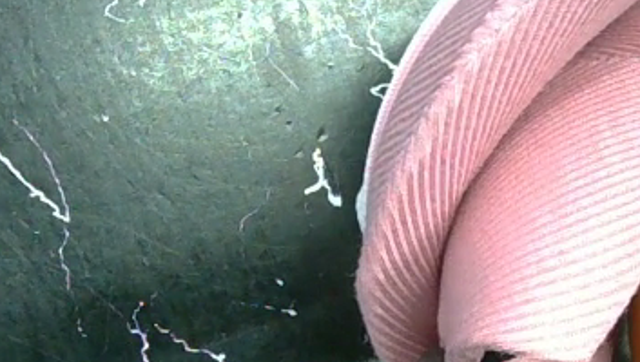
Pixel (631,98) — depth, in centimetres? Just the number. 12.4
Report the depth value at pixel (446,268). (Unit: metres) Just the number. 0.130
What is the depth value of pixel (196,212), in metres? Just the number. 0.209
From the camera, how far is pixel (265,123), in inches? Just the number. 8.3
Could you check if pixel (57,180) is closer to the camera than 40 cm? yes
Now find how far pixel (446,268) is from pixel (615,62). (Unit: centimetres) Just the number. 4.5
